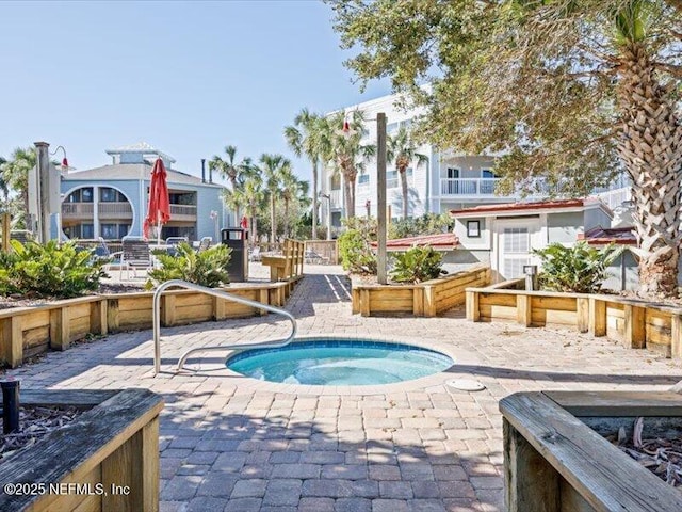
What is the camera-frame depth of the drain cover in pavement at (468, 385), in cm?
412.9
